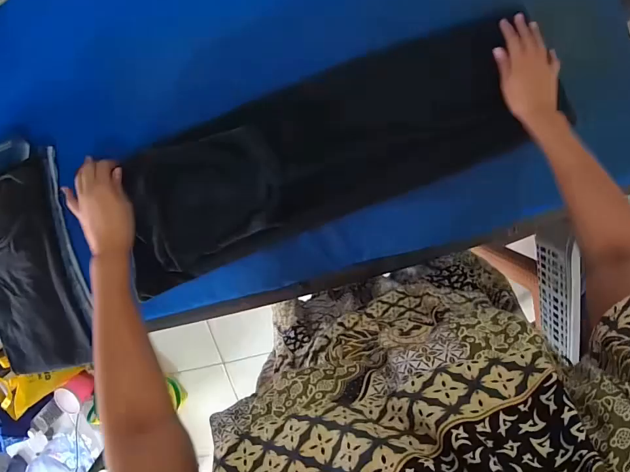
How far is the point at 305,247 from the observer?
52.6 cm

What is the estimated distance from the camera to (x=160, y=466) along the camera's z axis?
0.287 meters

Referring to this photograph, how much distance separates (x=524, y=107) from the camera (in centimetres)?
42.6

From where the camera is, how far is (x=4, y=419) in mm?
1145

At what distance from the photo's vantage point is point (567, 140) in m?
0.391

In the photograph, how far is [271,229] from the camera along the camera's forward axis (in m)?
0.492

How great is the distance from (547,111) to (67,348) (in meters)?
0.744

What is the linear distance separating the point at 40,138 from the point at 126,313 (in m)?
0.339

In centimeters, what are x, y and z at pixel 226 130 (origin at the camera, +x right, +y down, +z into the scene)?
(-10.8, -12.8, 46.9)

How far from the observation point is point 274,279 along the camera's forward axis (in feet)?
1.761

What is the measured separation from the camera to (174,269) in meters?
0.497

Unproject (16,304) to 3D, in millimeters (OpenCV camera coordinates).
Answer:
(-457, 110, 487)

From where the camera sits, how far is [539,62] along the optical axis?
43.0 centimetres

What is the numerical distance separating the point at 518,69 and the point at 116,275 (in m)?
0.543

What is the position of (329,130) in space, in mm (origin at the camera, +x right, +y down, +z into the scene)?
(17, -121, 452)

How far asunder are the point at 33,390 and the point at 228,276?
1.256m
